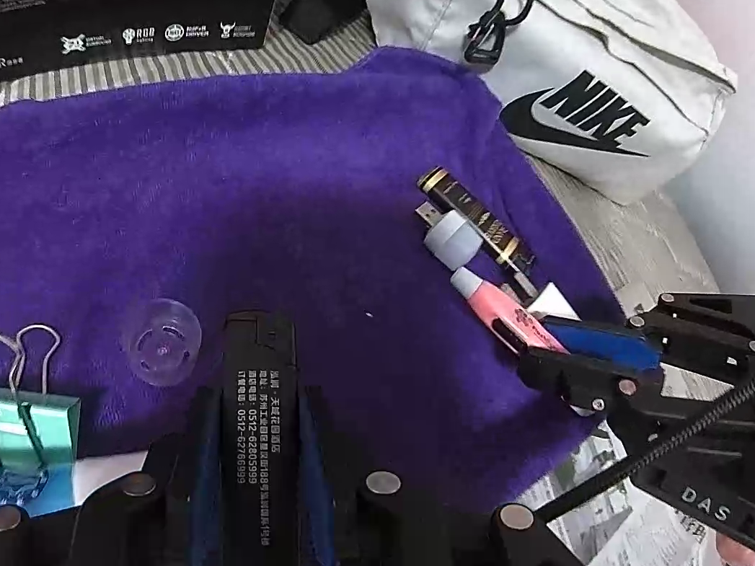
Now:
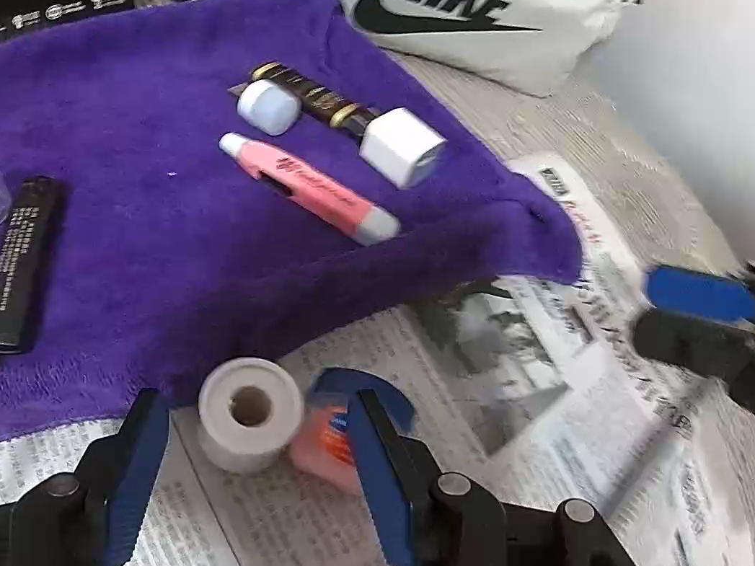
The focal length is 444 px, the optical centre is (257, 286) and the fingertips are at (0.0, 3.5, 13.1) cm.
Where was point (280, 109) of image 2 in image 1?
[469, 251]
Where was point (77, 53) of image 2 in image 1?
[233, 115]
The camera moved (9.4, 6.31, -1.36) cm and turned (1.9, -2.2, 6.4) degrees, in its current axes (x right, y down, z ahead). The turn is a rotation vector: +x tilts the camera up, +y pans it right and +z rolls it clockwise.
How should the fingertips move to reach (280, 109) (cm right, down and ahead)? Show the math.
In image 1: (469, 251)
Lens distortion: too large to triangulate
Depth by eye ≈ 20.3 cm
Right of the camera ≈ 1.1 cm
Down from the camera ≈ -8.6 cm
From the fingertips = (right, down, depth) - fingertips = (1.1, -8.6, 20.3) - (0.0, 3.5, 13.1) = (1.1, -12.1, 7.2) cm
Between the fingers? no
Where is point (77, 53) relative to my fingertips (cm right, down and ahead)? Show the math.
In image 1: (233, 115)
Lens distortion: too large to triangulate
Depth by eye ≈ 21.8 cm
Right of the camera ≈ -10.5 cm
Down from the camera ≈ -13.6 cm
From the fingertips = (right, down, depth) - fingertips = (-10.5, -13.6, 21.8) - (0.0, 3.5, 13.1) = (-10.5, -17.1, 8.7) cm
Between the fingers? no
